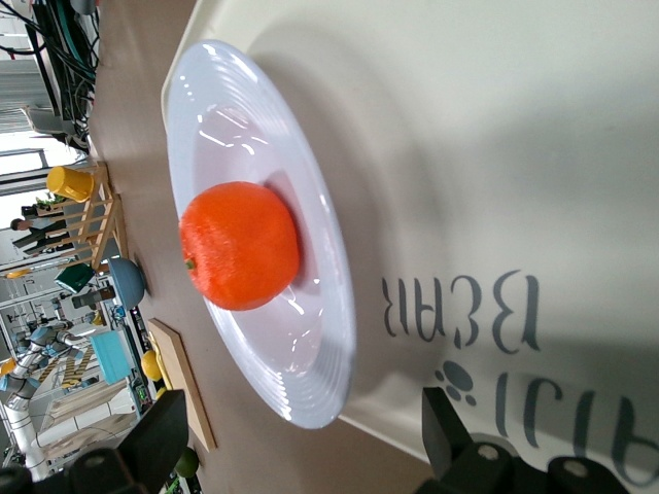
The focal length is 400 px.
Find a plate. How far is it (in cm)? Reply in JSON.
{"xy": [232, 126], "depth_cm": 23.5}
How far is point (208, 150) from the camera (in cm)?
26.0
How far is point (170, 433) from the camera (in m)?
0.133
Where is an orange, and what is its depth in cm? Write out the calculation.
Position in the image: (239, 236)
Endpoints: (227, 183), (252, 308)
Span in the image = sqrt((252 - 227)**2 + (308 - 183)**2) = 127 px
Real span ~ 6.8 cm
Distance from the camera = focal length * real span / span in the image = 400 * 6.8 / 127 = 21.4 cm
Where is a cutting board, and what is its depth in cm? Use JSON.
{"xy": [170, 344], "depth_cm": 76.0}
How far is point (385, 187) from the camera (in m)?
0.174
